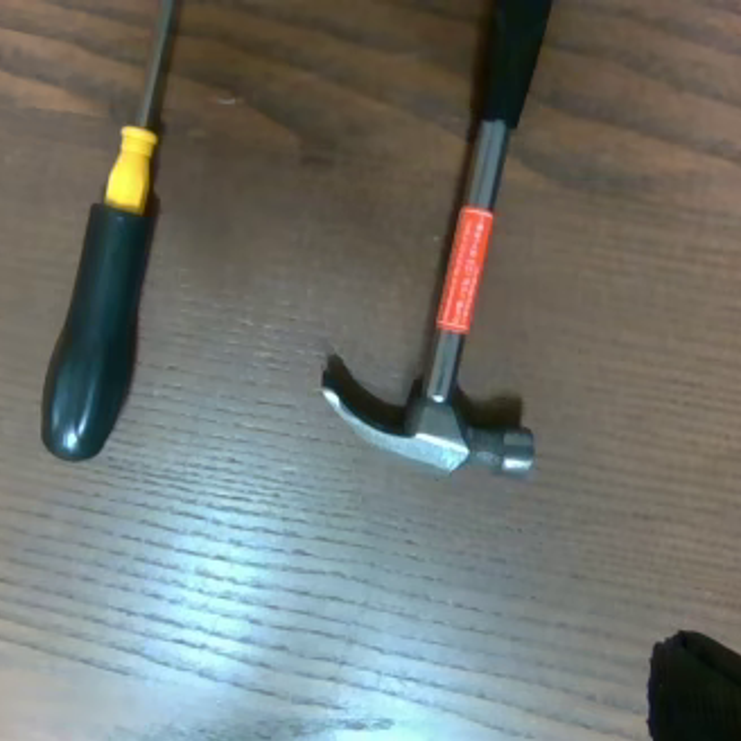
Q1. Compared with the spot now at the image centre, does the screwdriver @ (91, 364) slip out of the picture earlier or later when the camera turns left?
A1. Later

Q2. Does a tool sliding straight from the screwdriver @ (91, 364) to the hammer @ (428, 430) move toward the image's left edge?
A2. No

